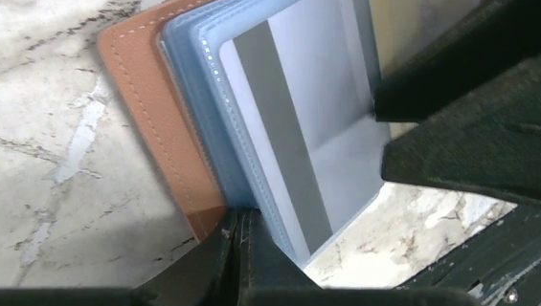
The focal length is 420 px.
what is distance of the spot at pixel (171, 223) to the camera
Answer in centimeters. Depth: 14.3 cm.
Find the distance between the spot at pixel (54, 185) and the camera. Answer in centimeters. 11.8 cm, roughly.
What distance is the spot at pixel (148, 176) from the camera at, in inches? I'd estimate 5.2 in.
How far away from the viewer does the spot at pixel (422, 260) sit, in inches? Looks like 9.3 in.
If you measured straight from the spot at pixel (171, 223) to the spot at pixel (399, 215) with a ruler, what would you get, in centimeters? Looks like 12.2 cm.
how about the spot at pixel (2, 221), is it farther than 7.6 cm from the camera yes
